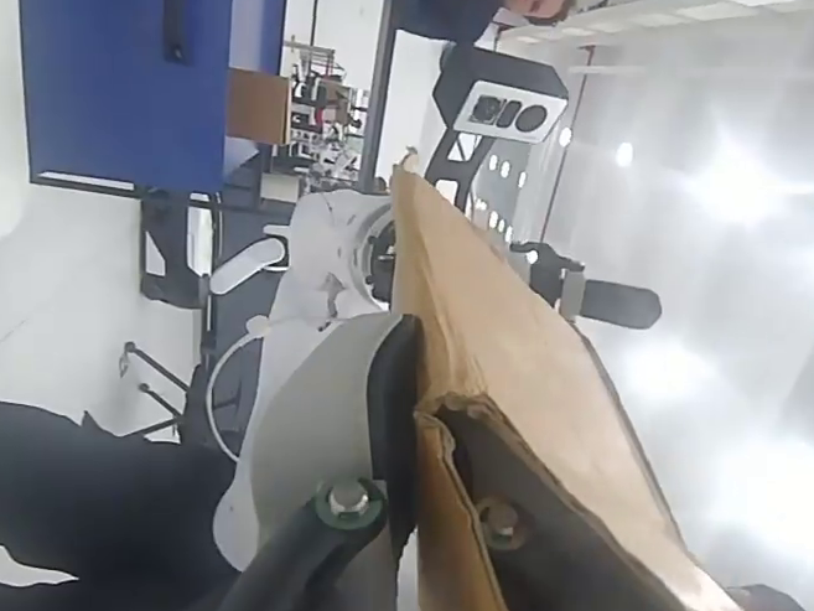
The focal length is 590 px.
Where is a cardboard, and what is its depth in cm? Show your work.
Pixel: (259, 98)
Edges: (257, 141), (259, 72)
Span in the image = √((259 - 257)² + (141 - 72)²) = 69 px
Physical span ≈ 8.2 cm
Depth = focal length · physical span / span in the image = 590 · 8.2 / 69 = 70.1 cm
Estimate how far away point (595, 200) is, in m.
7.034
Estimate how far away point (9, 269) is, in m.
1.798
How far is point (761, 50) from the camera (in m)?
5.681
